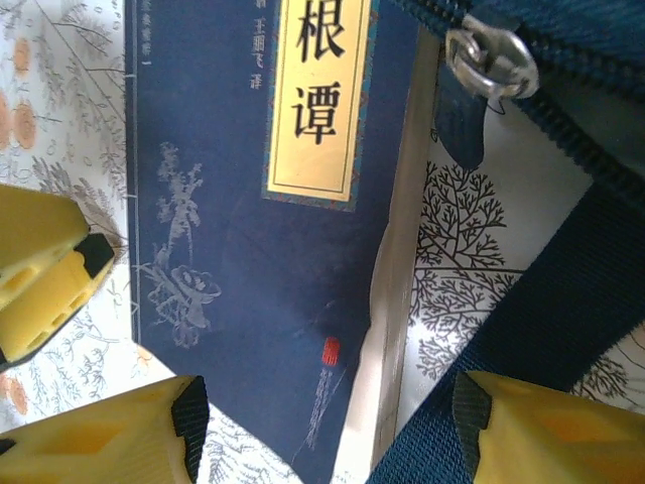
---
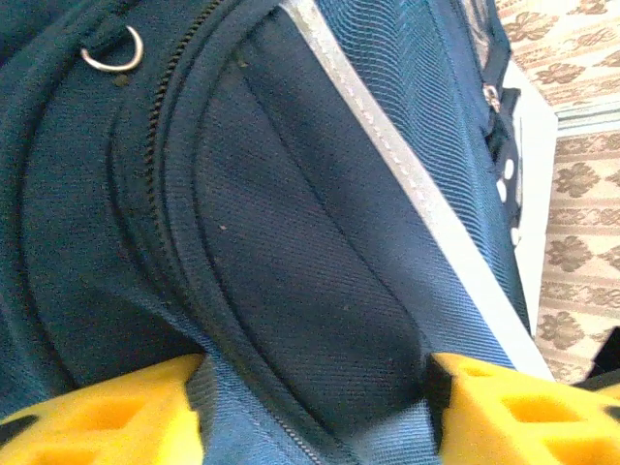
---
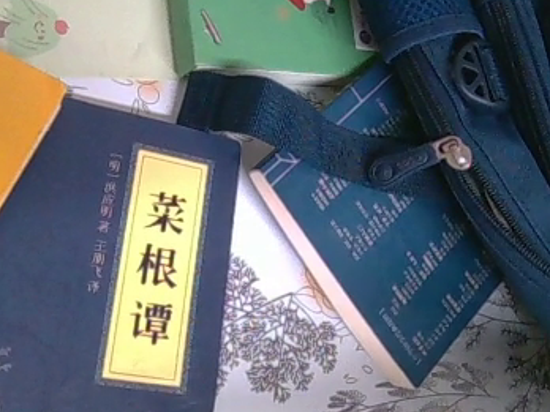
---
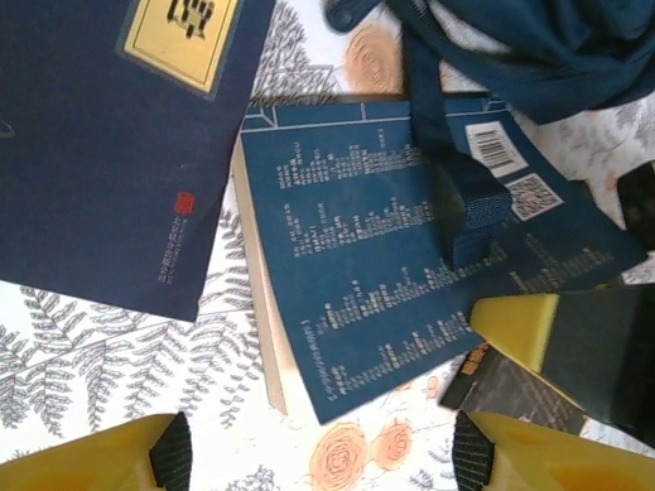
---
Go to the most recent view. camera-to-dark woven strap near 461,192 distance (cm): 22.2
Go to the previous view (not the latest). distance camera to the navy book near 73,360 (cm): 21.9
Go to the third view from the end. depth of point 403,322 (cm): 10.4
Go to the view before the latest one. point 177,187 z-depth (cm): 25.2
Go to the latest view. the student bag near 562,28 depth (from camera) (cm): 24.0
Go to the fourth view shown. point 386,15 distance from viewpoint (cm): 24.3
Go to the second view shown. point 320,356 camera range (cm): 9.4
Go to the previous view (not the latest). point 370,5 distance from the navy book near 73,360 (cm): 19.1
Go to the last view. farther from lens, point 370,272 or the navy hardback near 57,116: point 370,272
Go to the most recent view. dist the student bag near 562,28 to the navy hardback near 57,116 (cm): 22.6
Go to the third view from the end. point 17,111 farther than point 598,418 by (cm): 2.2
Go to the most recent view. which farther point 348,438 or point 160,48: point 348,438
